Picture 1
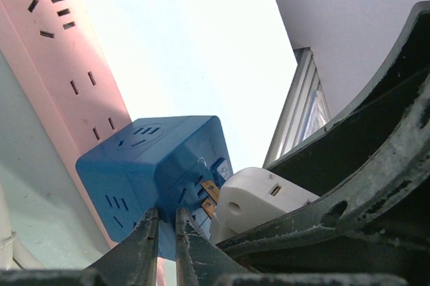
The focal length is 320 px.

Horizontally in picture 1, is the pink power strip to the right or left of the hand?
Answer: left
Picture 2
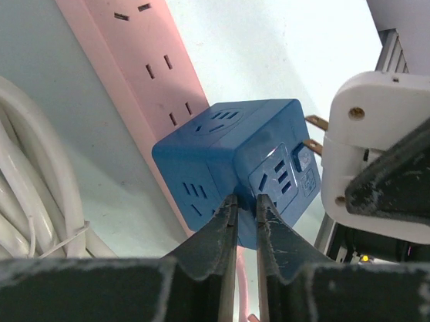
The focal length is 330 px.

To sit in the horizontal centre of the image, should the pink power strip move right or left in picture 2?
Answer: right
